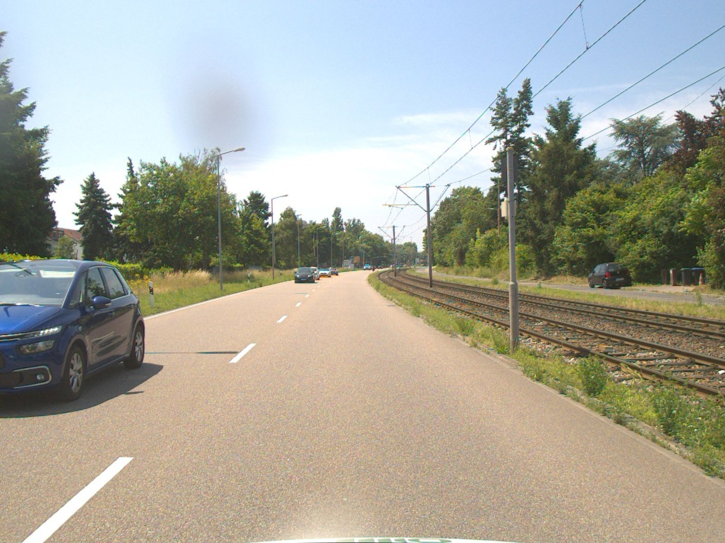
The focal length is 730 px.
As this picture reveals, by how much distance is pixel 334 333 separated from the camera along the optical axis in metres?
17.3

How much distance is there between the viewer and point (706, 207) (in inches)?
1401

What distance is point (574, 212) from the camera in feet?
173

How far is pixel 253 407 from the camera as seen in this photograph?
8.02m

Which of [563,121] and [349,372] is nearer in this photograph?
[349,372]

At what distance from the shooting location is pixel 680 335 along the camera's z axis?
1551 cm

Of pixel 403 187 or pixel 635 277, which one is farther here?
pixel 403 187

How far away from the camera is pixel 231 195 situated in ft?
252

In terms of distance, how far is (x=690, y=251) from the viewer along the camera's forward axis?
42.8 meters

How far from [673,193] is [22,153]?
35.1 metres

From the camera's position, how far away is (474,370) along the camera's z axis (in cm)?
1098

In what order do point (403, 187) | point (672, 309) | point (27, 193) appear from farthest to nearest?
point (403, 187) → point (27, 193) → point (672, 309)

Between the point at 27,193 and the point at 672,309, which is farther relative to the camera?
the point at 27,193

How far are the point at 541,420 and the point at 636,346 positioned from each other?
24.3ft

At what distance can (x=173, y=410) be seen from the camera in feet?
25.7

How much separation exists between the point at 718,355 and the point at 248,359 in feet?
26.1

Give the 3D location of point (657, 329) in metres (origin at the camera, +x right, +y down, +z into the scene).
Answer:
(6.91, 1.28, 17.20)

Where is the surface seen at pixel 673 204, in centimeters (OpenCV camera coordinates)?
(1813, -374, 4288)

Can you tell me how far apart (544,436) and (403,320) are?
48.7 ft

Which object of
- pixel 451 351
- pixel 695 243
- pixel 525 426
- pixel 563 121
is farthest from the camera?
pixel 563 121

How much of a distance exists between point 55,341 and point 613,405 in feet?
21.0

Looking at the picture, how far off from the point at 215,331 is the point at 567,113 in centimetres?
5434

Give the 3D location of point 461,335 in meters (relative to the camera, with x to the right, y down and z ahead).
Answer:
(2.24, 1.40, 16.68)
